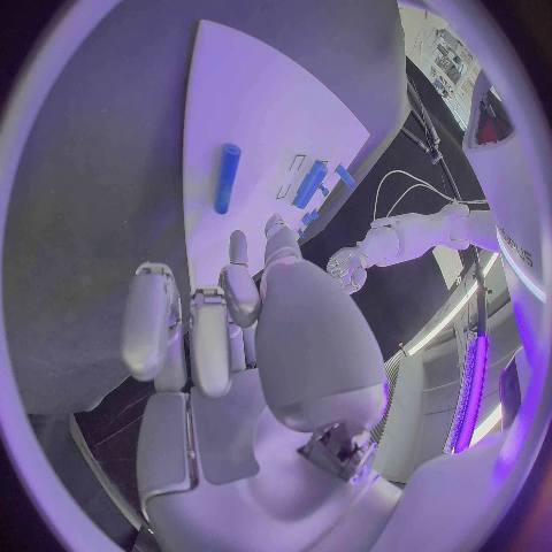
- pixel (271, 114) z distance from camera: 10.0 centimetres
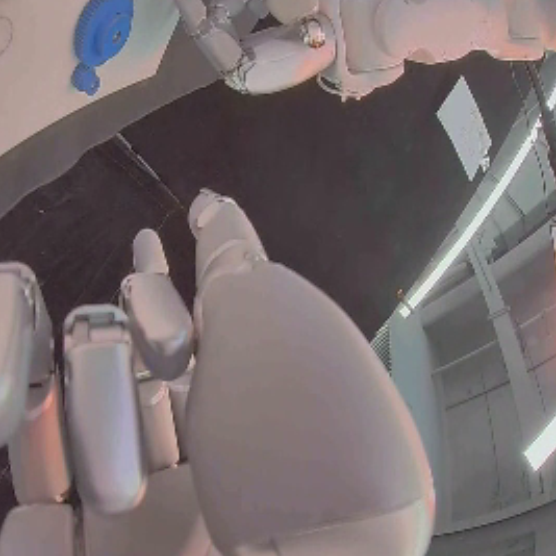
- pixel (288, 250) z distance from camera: 110.4 centimetres
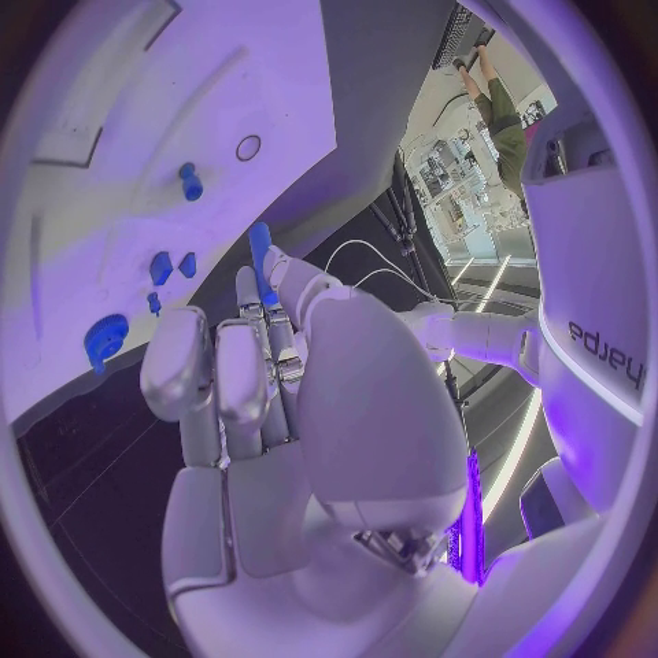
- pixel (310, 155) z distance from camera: 17.9 centimetres
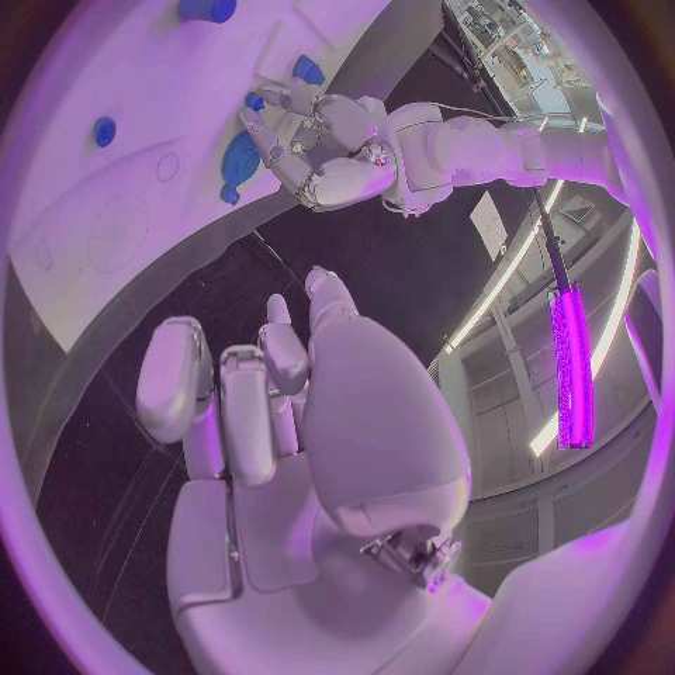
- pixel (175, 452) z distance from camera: 47.7 centimetres
